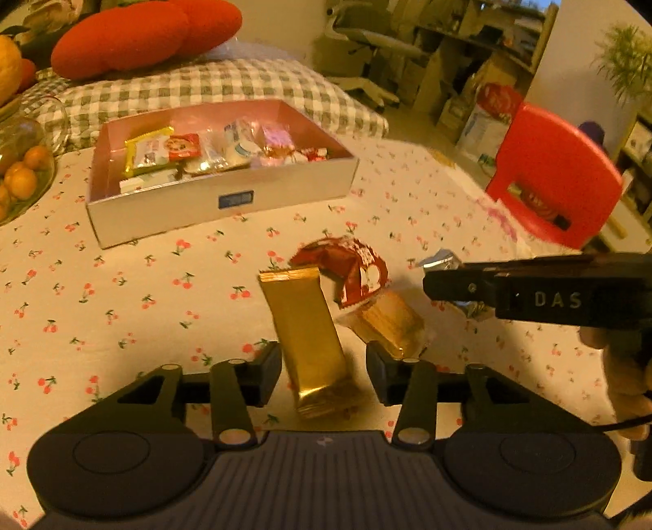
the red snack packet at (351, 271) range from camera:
205 mm.
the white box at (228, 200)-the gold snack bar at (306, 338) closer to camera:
The gold snack bar.
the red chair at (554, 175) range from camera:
443 mm.
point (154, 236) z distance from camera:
223 mm.
